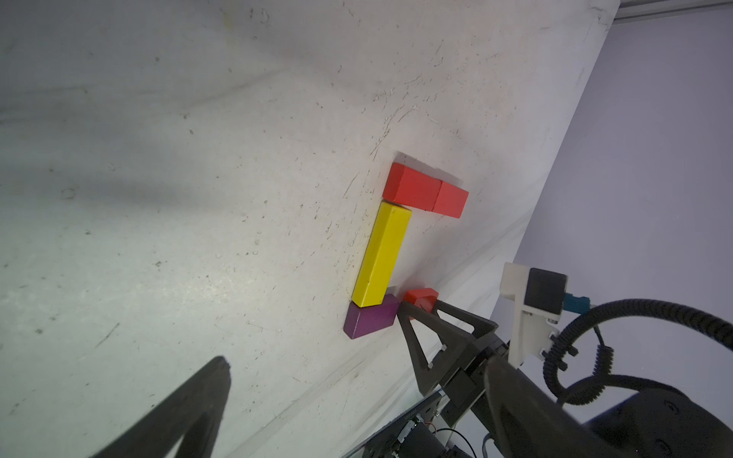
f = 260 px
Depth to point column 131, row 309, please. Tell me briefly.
Approximately 12.8 centimeters.

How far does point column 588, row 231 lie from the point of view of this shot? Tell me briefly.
48.9 centimeters or so.

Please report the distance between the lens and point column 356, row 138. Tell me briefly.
I'd say 18.1 centimeters.

